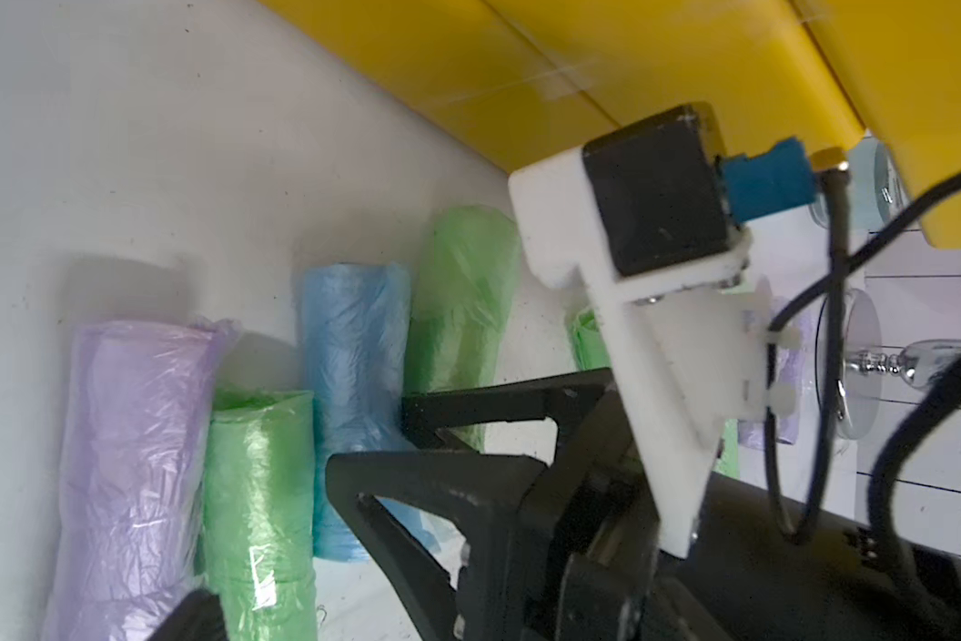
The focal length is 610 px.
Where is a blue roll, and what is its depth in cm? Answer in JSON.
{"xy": [350, 298], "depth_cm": 21.8}
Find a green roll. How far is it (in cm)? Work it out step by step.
Position in the image: (259, 469)
Edge pixels: (205, 580), (315, 578)
Size in the image = √((315 - 205)² + (580 - 578)²) = 110 px
Real size ≈ 3.5 cm
Depth = focal length × real size / size in the image = 610 × 3.5 / 110 = 19.4 cm
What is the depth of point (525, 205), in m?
0.142
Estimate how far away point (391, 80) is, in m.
0.242
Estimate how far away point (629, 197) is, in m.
0.131
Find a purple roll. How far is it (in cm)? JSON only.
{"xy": [145, 366], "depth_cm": 17.0}
